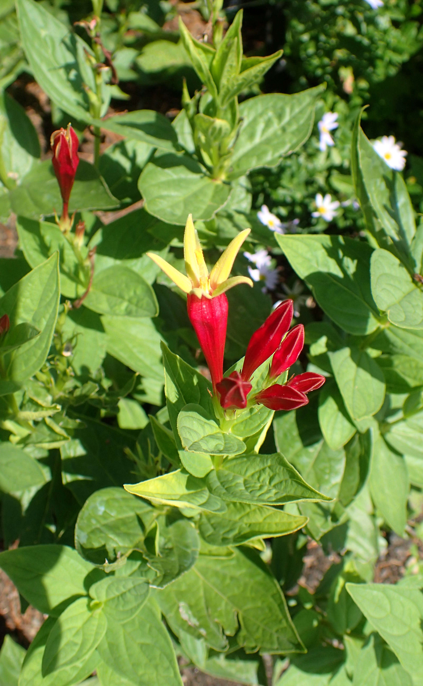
Prompt: The flower cluster at stem tip at (259, 342) — depth, in cm? Return JSON.
Response: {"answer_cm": 16.5}

Prompt: The green leaf at (231, 604) — depth, in cm? Return JSON.
Response: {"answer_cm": 22.9}

Prompt: The flower tube at (206, 294) — depth, in cm? Return JSON.
Response: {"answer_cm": 16.1}

Prompt: The ovate green leaf at (247, 523) — depth, in cm? Return JSON.
Response: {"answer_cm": 20.4}

Prompt: Pixel (180, 209) — depth, in cm? Return JSON.
Response: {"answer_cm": 23.6}

